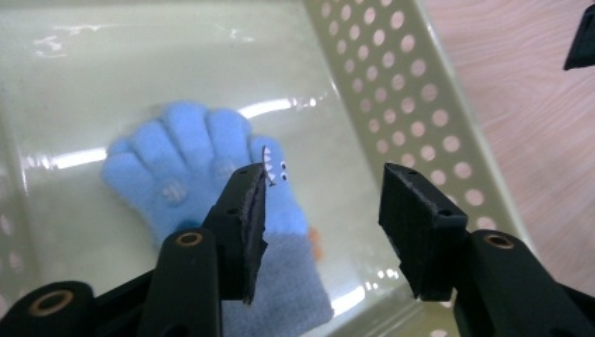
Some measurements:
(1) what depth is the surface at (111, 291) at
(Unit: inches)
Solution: 2.4 in
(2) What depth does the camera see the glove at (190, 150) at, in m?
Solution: 0.157 m
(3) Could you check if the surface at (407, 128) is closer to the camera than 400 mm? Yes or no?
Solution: yes
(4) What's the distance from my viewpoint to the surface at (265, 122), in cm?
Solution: 19.8 cm
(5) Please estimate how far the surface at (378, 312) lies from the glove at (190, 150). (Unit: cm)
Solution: 15.3 cm
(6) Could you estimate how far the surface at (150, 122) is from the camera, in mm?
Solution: 158 mm
